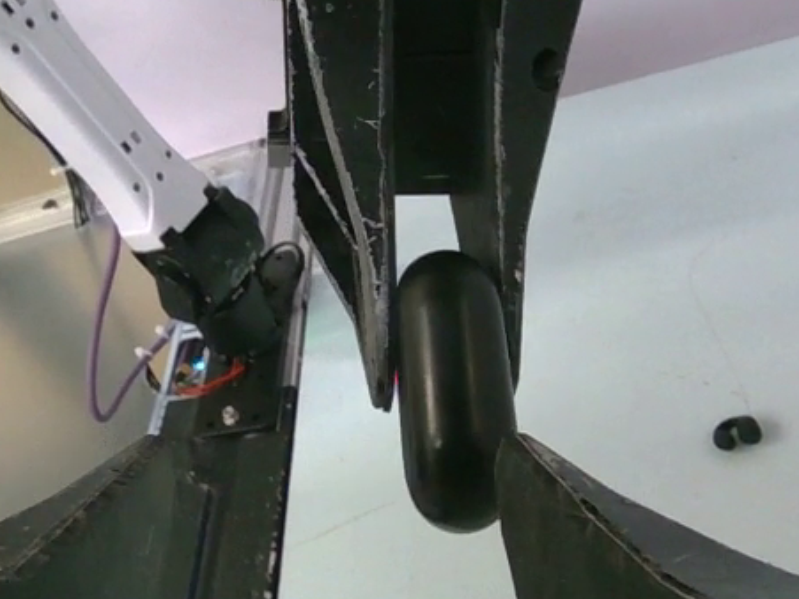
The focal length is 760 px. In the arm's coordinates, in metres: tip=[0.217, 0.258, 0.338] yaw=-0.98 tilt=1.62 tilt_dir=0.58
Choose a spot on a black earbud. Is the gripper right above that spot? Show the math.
Black earbud: at (741, 431)
Spot straight below the gripper: below the image
Gap right in the image ≈ 0.154 m
Gap up in the image ≈ 0.185 m
Image right, in the arm's axes = (cos(yaw), sin(yaw)) = (cos(-0.98), sin(-0.98)) = (0.557, -0.830)
Image up, in the arm's axes = (-sin(yaw), cos(yaw)) = (0.830, 0.557)
Move = gap right · image right + gap up · image up = 0.154 · (0.557, -0.830) + 0.185 · (0.830, 0.557) = (0.239, -0.025) m
Goal = tip + move = (0.217, 0.258) + (0.239, -0.025) = (0.456, 0.233) m
Length of the move = √(0.239² + (-0.025)²) = 0.240 m
Lined up (within 0.02 m)? 0.240 ≥ 0.02, so no
